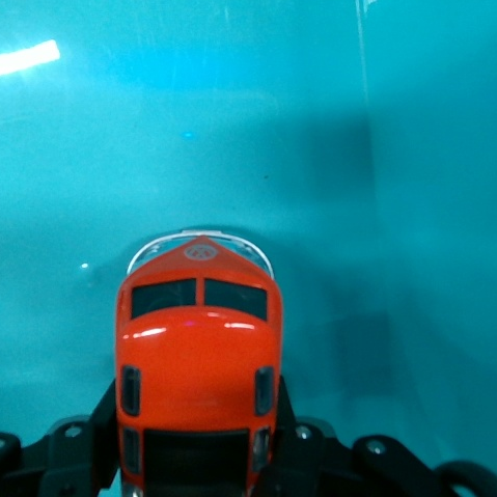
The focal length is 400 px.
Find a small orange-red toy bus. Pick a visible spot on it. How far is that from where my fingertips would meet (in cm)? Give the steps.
Where the fingertips would meet: at (201, 395), depth ≈ 16.4 cm
Small orange-red toy bus: at (200, 305), depth ≈ 10.8 cm
Ahead = object depth − fingertip depth = 10.8 − 16.4 = -5.6 cm
Right of the fingertips ≈ 0.4 cm
Down from the fingertips ≈ -4.5 cm
Total distance = √(ahead² + right² + down²) = √((-5.6)² + 0.4² + (-4.5)²) = 7.2 cm
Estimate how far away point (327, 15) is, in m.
0.138
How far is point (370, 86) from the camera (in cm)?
14.3
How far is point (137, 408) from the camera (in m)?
0.107
